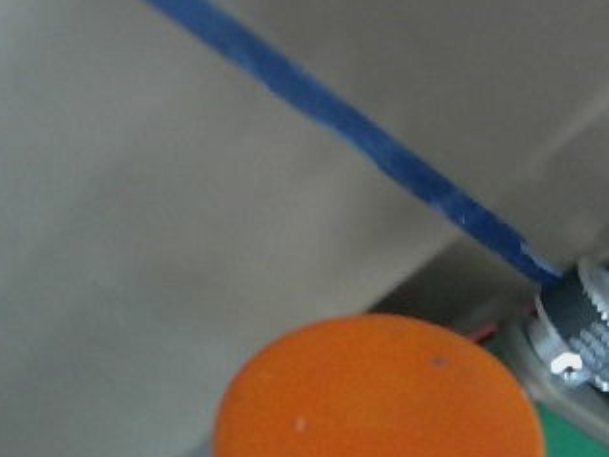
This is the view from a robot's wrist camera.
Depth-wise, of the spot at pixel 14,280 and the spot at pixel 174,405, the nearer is the spot at pixel 14,280.
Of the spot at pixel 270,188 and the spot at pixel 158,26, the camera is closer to the spot at pixel 158,26.
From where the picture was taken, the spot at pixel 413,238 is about 27 cm away.
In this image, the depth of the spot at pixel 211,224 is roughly 26 cm.
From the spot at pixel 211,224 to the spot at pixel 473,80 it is 8 cm.
